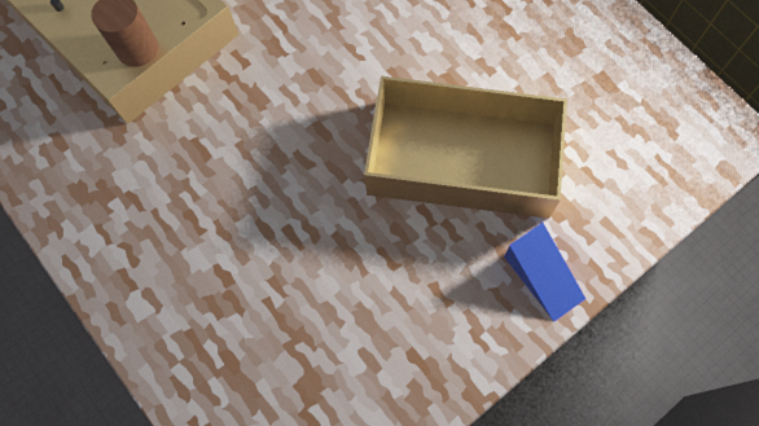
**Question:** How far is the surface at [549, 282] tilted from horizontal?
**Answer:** 26 degrees

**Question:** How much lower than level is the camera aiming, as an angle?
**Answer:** 70 degrees

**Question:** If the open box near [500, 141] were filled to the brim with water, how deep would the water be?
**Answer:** 0.054 m

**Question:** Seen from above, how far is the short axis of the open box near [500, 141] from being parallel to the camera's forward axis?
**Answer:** 8 degrees

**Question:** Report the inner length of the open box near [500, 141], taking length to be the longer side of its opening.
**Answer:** 0.200 m

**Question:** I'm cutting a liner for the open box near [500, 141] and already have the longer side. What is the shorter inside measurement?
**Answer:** 0.113 m

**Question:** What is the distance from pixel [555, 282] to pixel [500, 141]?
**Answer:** 0.179 m

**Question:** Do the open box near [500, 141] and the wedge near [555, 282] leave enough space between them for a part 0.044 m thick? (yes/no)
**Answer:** no

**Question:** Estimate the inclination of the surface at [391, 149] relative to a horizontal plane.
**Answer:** 0 degrees

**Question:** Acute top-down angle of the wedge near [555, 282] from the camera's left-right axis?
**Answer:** 56 degrees

